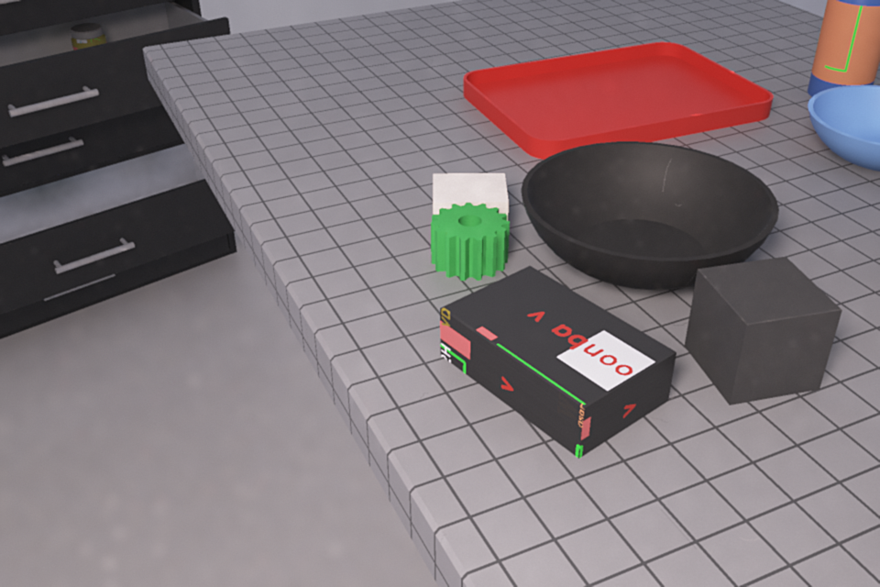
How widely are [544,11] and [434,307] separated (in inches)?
18.81

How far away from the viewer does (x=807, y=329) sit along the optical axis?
0.377 m

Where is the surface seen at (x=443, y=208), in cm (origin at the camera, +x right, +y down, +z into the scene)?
(0.2, -4.4, 48.7)

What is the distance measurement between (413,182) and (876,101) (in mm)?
312

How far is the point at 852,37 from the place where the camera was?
631 mm

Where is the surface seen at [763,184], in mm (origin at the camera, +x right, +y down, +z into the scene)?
(166, -56, 477)

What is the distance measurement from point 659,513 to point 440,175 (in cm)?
24.5

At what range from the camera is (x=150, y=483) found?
1566mm

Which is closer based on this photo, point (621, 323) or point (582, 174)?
point (621, 323)

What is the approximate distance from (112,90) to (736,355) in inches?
59.14

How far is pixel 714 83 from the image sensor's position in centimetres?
68.6

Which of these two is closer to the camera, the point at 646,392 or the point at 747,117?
the point at 646,392

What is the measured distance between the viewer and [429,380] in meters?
0.407

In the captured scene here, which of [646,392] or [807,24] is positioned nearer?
[646,392]

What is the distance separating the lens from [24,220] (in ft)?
6.291

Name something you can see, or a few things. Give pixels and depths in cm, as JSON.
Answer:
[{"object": "block", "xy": [761, 329], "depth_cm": 37.1}, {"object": "bowl", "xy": [647, 212], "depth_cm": 51.7}]

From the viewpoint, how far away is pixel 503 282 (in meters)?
0.421

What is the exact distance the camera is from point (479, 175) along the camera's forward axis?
0.521 meters
